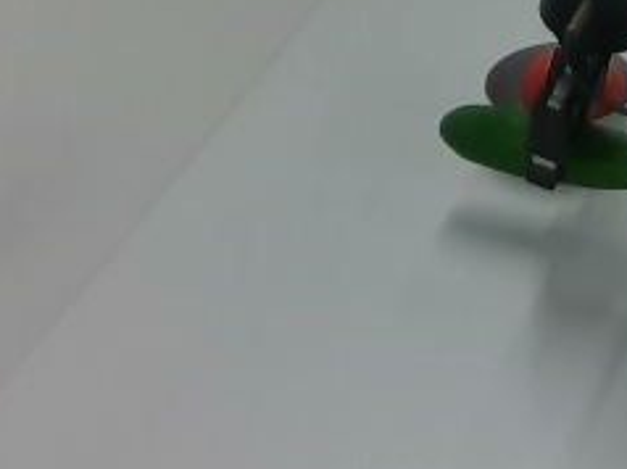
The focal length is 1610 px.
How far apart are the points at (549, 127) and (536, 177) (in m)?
0.070
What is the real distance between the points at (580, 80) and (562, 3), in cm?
5.3
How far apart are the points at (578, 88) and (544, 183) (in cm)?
8.9
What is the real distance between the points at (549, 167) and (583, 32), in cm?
11.5
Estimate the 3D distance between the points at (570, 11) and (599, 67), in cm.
5.6
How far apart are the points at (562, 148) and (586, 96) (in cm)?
3.9
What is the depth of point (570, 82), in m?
1.029
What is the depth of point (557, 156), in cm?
105.5
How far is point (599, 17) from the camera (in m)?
1.003
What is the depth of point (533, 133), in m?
1.046
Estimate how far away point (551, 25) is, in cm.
102.6
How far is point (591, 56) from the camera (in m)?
1.023
